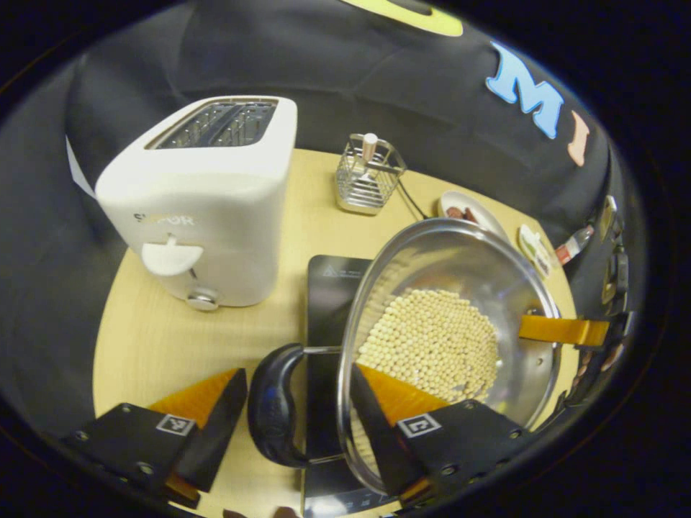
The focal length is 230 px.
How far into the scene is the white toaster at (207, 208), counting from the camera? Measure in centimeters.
In camera coordinates, the white toaster at (207, 208) has a depth of 9.6 centimeters.

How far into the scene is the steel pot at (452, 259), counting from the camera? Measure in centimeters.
In camera coordinates, the steel pot at (452, 259) has a depth of 22.5 centimeters.

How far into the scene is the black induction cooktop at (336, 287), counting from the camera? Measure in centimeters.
In camera coordinates, the black induction cooktop at (336, 287) has a depth of 21.2 centimeters.

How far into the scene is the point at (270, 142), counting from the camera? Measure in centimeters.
In camera coordinates, the point at (270, 142) has a depth of 11.7 centimeters.

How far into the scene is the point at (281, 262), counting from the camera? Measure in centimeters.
In camera coordinates, the point at (281, 262) has a depth of 26.7 centimeters.

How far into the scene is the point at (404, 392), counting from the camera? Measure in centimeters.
In camera coordinates, the point at (404, 392) has a depth of 10.1 centimeters.

